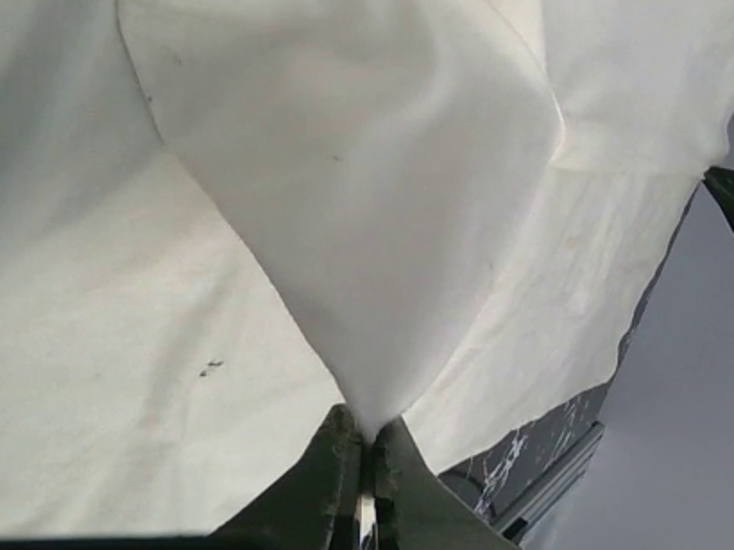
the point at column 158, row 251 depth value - 0.19 meters.
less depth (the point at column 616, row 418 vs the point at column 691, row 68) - The point at column 691, row 68.
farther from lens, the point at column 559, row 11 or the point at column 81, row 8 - The point at column 559, row 11.
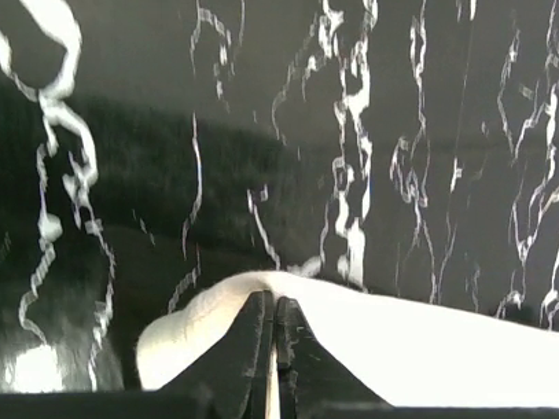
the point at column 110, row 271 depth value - 0.20 meters.
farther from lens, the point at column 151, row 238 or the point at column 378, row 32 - The point at column 378, row 32.
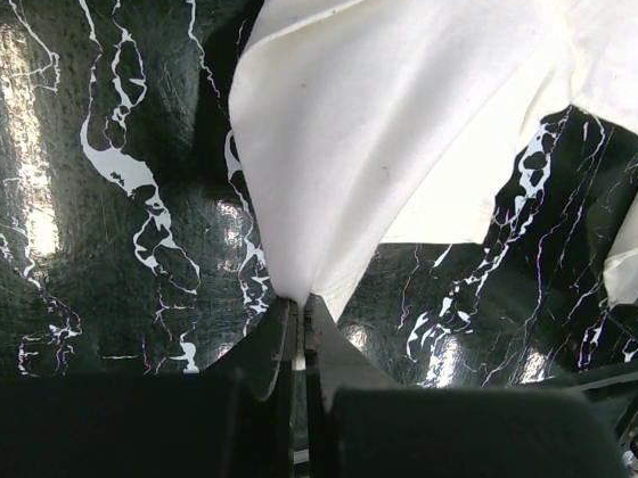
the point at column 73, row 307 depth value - 0.19 meters.
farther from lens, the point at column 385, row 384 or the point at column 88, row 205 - The point at column 88, row 205.
